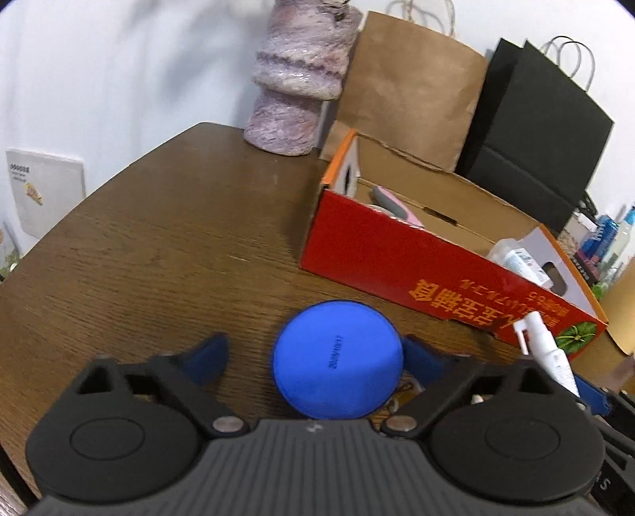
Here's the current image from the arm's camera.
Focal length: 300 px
Question: Please tell me the depth of point (231,359) as seen from the camera. In millimetres, please. A rough figure will do.
Answer: 151 millimetres

Question: Please tell me the depth of point (245,195) as seen from the camera. In millimetres, please. A rough figure will do.
Answer: 283 millimetres

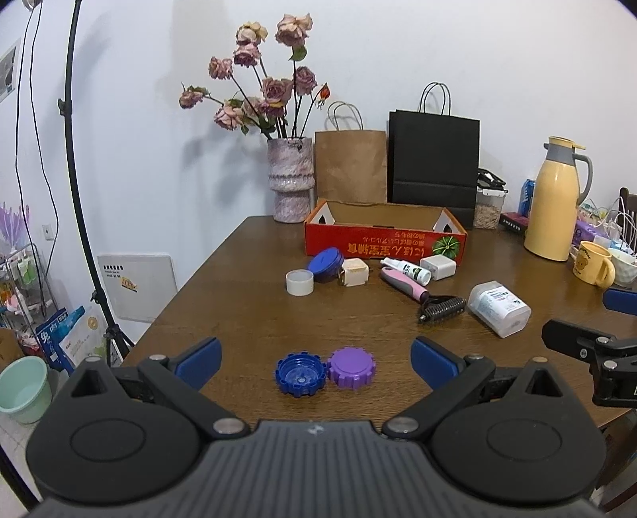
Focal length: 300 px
Question: Please tell me the depth of point (121,171) as seen from the camera. In millimetres, please. A rough figure will do.
Answer: 891 millimetres

Question: Please tell me the depth of point (229,358) as seen from the camera. In millimetres, please. A rough figure will do.
Answer: 333 millimetres

